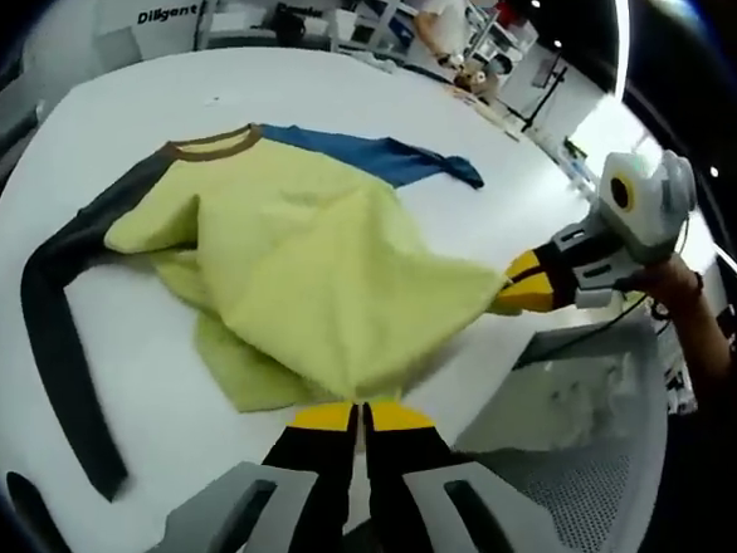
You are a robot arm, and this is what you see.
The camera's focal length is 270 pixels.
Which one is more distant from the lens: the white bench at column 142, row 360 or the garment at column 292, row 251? the garment
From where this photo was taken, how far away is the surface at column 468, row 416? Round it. 8 in
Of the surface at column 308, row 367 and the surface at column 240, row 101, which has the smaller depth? the surface at column 308, row 367
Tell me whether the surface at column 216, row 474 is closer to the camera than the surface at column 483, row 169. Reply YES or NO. YES
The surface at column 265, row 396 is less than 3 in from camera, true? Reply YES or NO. NO
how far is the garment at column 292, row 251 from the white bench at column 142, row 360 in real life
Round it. 6 in
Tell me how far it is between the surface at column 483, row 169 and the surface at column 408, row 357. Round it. 21 in
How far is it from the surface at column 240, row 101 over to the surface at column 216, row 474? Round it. 21 in
